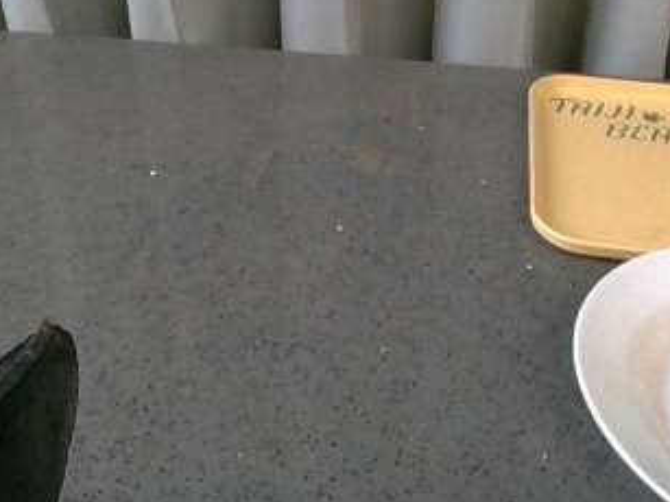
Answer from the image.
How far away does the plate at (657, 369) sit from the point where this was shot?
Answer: 42.8 centimetres
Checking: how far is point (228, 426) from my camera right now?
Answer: 40.8 centimetres
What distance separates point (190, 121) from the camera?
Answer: 64.8 centimetres
